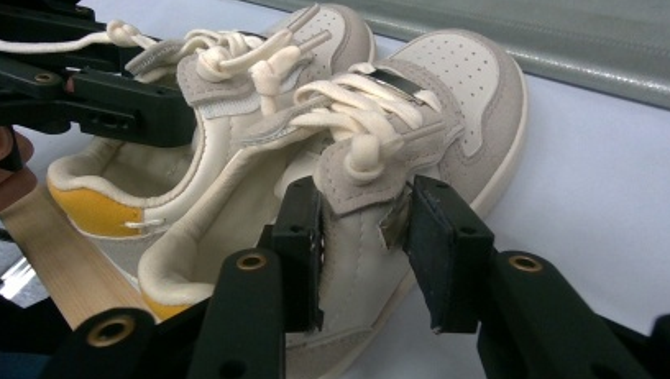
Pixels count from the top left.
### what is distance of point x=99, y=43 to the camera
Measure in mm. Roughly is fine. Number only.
157

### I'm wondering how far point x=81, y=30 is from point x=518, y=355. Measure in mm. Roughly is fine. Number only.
199

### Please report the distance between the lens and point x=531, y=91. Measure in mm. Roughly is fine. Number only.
164

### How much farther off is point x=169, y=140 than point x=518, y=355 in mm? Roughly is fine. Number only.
66

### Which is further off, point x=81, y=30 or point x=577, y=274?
point x=81, y=30

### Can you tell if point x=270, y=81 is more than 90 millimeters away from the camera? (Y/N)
Y.

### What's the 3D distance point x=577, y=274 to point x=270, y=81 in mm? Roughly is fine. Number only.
124

